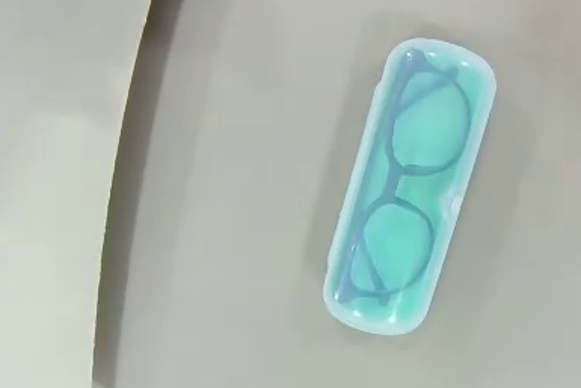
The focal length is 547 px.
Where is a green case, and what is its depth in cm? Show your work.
Pixel: (408, 186)
Edges: (364, 331), (450, 42)
Span in pixels = √((450 - 364)² + (331 - 42)²) = 302 px
Actual span ≈ 17.0 cm
Depth = focal length × actual span / span in pixels = 547 × 17.0 / 302 = 30.8 cm
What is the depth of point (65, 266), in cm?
27.4
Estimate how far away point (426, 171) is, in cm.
29.1
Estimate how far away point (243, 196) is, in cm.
30.7
